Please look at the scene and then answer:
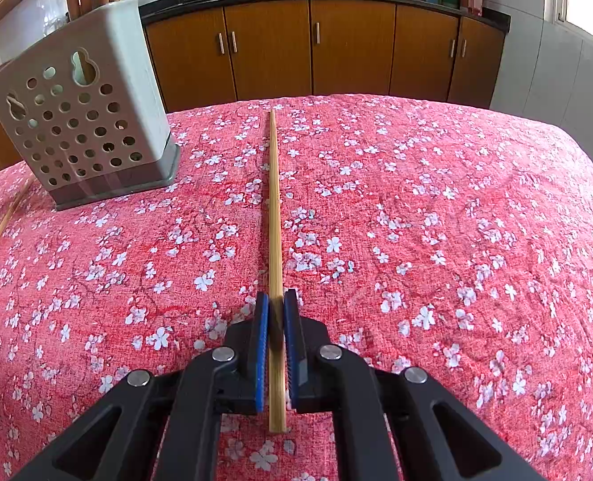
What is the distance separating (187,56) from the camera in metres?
1.017

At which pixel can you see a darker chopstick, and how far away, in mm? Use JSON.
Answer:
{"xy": [274, 209], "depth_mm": 167}

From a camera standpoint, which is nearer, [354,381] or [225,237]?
[354,381]

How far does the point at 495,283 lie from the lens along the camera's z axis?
13.5cm

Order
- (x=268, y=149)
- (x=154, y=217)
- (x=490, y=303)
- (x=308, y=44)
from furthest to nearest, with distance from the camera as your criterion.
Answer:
(x=308, y=44)
(x=268, y=149)
(x=154, y=217)
(x=490, y=303)

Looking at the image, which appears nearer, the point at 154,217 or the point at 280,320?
the point at 280,320

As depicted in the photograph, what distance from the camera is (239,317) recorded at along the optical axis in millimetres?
130

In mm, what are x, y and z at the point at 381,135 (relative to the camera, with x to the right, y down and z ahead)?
(81, -98, 236)

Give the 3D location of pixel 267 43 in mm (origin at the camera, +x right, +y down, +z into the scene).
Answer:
(-120, -912, 1035)

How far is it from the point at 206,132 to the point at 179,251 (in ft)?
0.473

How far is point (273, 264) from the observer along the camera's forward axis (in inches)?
5.59

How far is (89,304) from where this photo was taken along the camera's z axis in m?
0.128

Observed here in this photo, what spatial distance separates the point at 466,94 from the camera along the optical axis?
1.260 m

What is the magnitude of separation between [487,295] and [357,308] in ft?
0.268

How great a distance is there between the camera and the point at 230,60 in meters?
1.080

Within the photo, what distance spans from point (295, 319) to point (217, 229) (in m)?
0.094

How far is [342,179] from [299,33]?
121.8 cm

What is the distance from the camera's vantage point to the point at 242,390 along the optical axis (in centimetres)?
6.3
